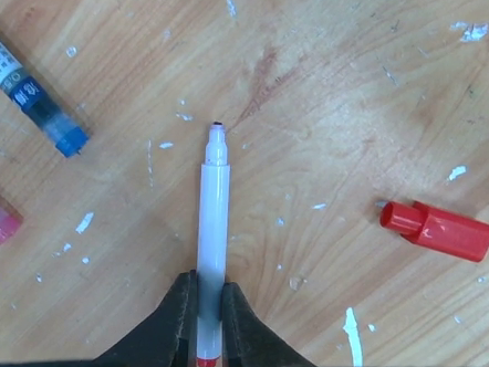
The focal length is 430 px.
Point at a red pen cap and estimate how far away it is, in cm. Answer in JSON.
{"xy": [450, 233], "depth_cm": 13.5}
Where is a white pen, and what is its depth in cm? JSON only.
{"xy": [214, 168], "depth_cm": 13.4}
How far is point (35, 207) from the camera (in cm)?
14.4
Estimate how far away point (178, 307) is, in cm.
11.1
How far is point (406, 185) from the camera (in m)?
0.14
